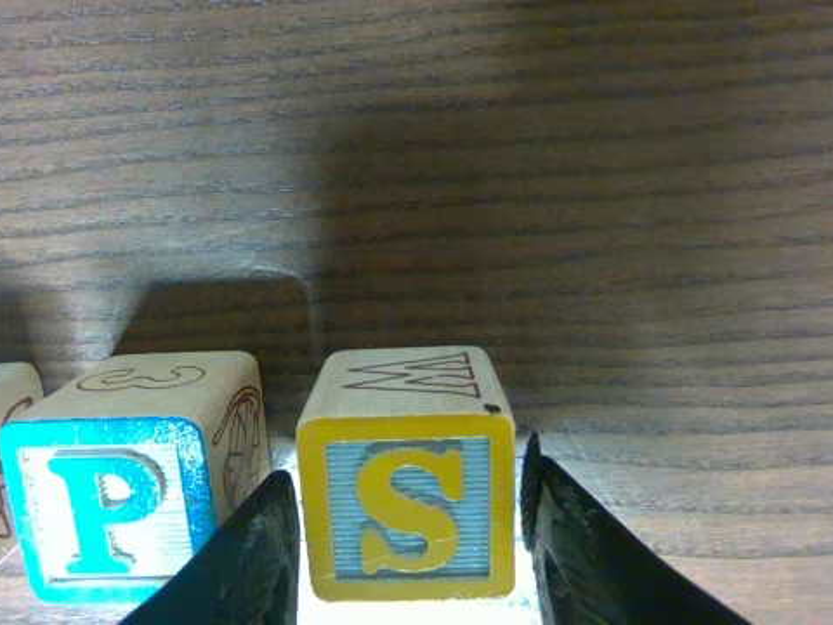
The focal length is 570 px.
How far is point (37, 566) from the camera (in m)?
0.08
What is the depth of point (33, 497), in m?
0.08
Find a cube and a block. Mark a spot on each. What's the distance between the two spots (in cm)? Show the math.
Cube: pixel (136, 453), depth ≈ 7.8 cm
Block: pixel (406, 452), depth ≈ 7.6 cm
Offset across the image ≈ 3.8 cm
Depth offset = 7.8 - 7.6 = 0.2 cm
Distance = √(offset across the image² + depth offset²) = √(3.8² + 0.2²) = 3.8 cm
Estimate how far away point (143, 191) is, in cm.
9.9
